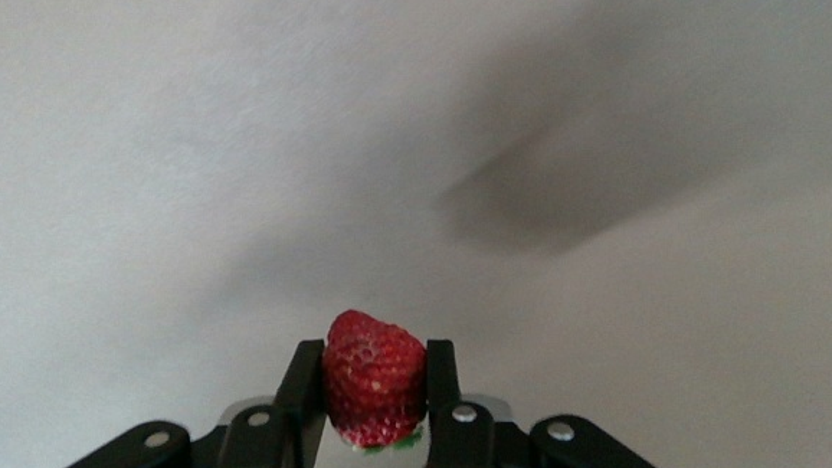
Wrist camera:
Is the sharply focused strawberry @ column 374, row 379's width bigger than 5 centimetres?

No

